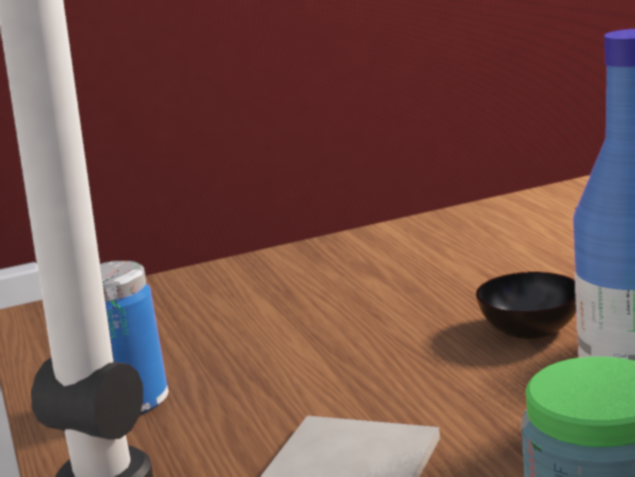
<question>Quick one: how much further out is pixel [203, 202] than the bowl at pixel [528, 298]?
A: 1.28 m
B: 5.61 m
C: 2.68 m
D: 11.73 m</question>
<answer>C</answer>
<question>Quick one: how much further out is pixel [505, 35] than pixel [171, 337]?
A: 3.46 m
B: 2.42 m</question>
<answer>B</answer>
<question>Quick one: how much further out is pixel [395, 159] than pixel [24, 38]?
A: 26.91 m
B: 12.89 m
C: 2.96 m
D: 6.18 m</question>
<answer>C</answer>
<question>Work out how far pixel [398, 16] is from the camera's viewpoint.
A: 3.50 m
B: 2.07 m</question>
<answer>A</answer>
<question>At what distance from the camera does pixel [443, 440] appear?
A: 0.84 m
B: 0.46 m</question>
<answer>A</answer>
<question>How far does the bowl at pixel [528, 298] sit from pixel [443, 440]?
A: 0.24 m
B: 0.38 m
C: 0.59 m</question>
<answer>A</answer>
